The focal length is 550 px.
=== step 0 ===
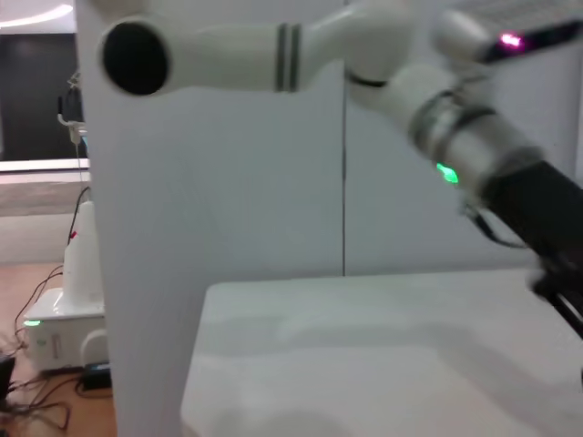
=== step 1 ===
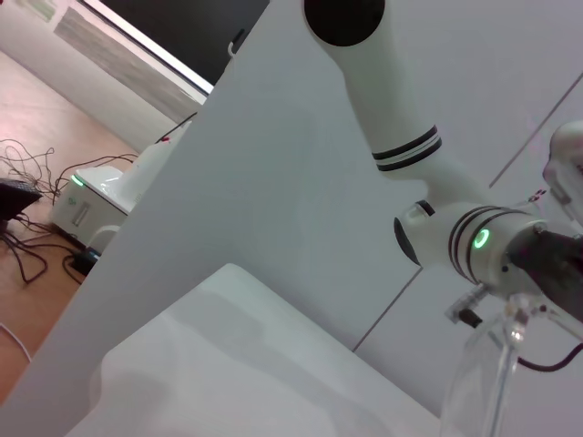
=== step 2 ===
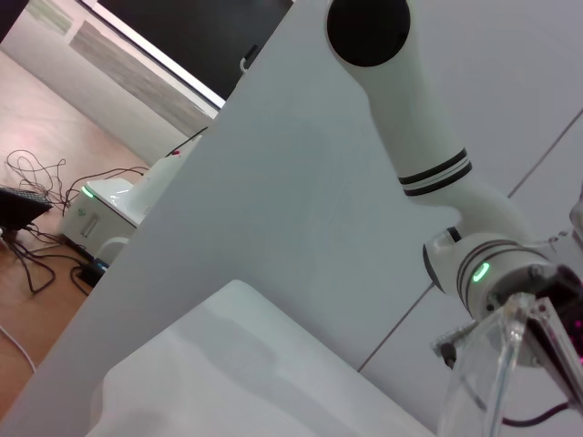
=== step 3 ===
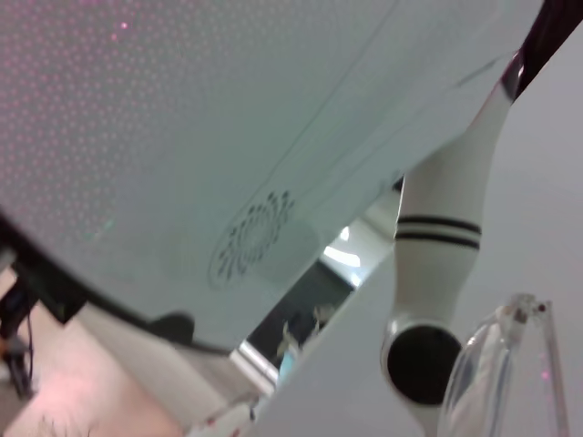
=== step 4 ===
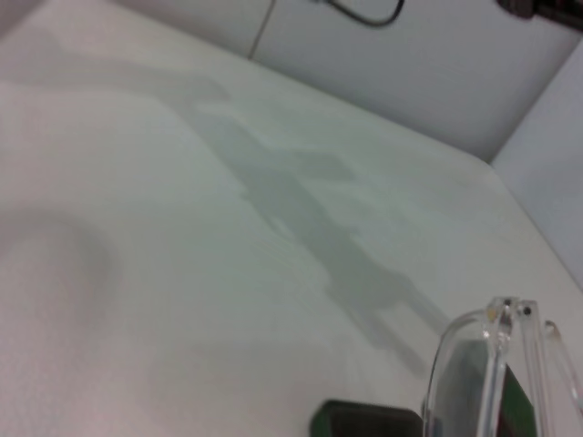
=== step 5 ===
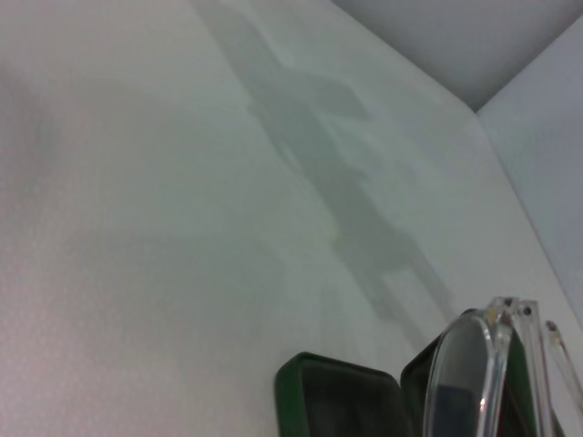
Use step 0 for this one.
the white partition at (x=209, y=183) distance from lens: 85.6cm
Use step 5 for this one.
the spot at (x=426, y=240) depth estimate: 42.9cm
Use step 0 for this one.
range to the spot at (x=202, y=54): 45.7cm
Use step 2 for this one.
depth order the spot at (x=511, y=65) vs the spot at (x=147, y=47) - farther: the spot at (x=147, y=47)
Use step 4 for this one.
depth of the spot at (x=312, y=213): 47.4cm
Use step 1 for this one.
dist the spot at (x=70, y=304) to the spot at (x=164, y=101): 413.1cm
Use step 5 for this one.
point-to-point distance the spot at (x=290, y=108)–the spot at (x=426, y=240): 14.7cm
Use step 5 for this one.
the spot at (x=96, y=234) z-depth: 23.3cm
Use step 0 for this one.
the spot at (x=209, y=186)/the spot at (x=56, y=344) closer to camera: the spot at (x=209, y=186)
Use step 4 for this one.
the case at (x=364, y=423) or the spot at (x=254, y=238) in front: the case at (x=364, y=423)
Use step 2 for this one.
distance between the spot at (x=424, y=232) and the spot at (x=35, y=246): 174.5cm
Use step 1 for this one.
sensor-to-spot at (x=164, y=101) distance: 476.7cm
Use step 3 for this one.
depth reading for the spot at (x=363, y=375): 77.0cm
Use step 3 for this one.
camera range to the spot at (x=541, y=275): 74.6cm
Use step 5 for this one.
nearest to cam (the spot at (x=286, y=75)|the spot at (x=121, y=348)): the spot at (x=121, y=348)
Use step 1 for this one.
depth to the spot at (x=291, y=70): 76.3cm
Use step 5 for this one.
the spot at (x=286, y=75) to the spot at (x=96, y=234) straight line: 26.3cm
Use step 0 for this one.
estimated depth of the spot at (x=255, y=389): 53.6cm
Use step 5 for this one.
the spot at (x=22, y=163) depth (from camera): 23.1cm
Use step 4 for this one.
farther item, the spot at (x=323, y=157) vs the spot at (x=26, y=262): the spot at (x=323, y=157)
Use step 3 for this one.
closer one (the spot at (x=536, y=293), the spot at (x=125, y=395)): the spot at (x=536, y=293)
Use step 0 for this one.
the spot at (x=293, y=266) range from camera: 90.0cm
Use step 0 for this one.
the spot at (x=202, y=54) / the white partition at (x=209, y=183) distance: 41.1cm
